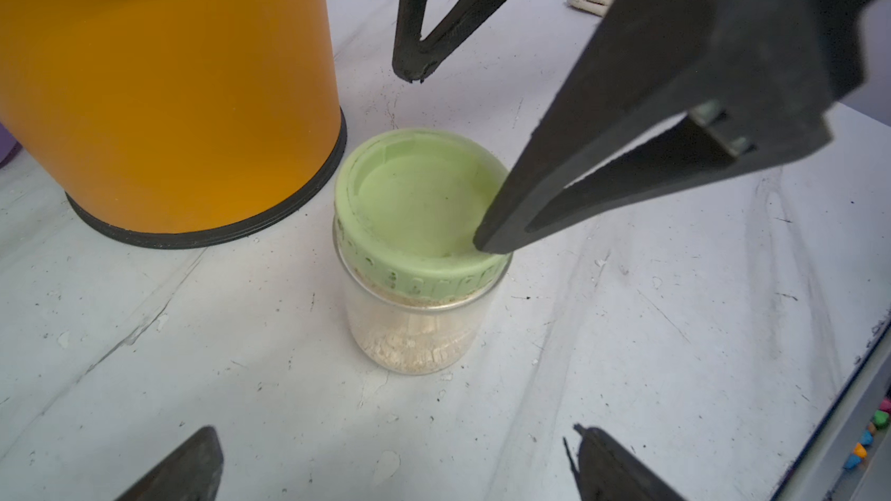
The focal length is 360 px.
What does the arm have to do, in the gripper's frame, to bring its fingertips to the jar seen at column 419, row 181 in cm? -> Right by 0.6 cm / up by 4.3 cm / forward by 8.5 cm.
